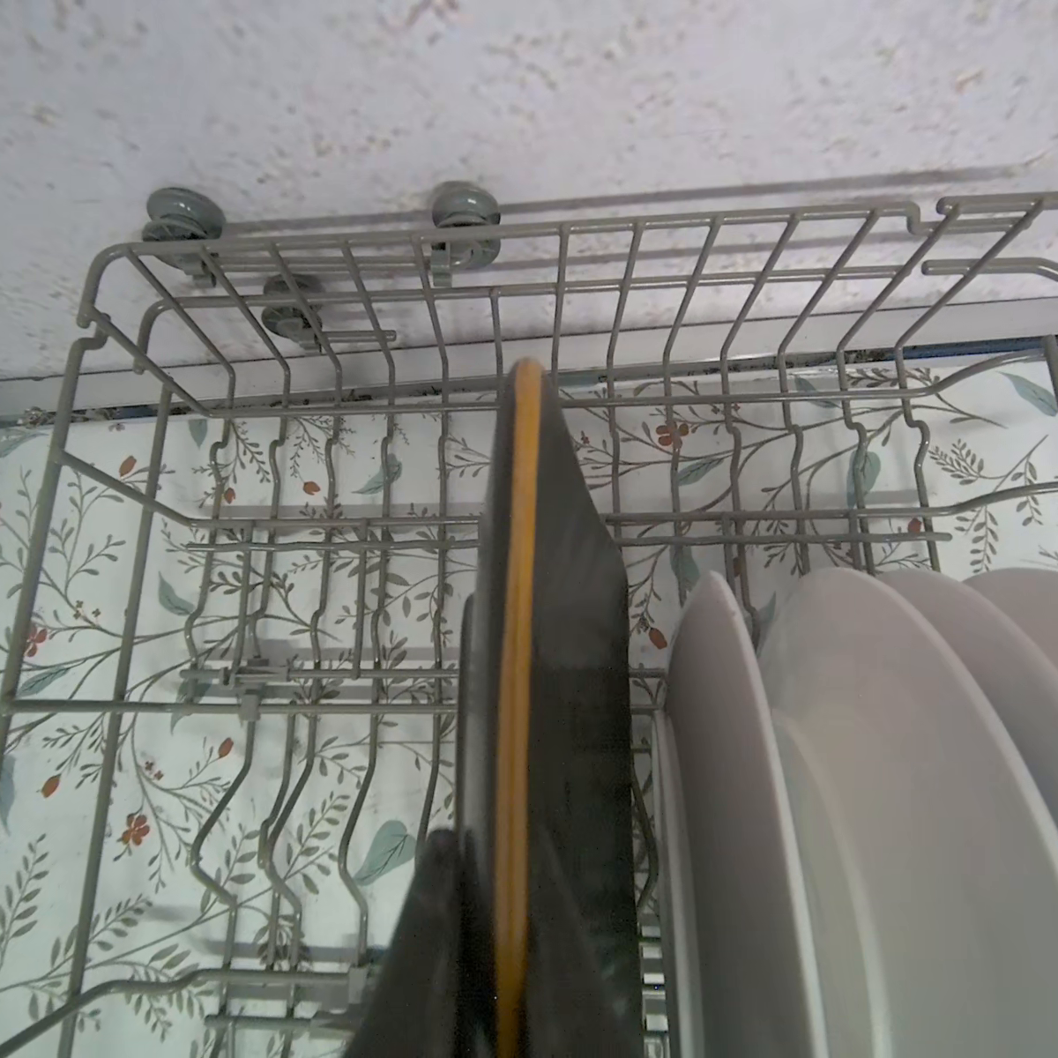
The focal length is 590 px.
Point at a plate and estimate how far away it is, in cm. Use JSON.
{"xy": [994, 964], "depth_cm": 9.9}
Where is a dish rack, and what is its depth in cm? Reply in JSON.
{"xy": [752, 380], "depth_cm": 30.8}
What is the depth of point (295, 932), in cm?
25.5
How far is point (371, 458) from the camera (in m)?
0.31
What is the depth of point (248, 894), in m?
0.26
